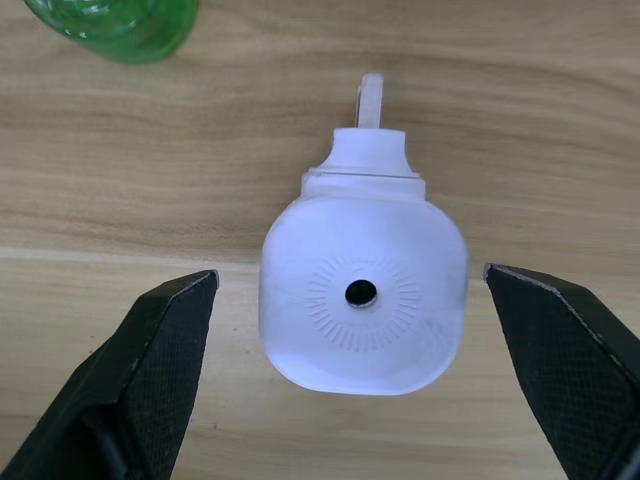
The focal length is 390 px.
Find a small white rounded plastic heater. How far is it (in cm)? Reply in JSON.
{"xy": [365, 270], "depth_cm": 8.9}
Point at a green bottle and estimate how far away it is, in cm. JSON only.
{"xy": [127, 30], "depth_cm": 10.3}
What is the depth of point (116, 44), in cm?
10.6
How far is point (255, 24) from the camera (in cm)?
11.6
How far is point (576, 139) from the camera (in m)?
0.122
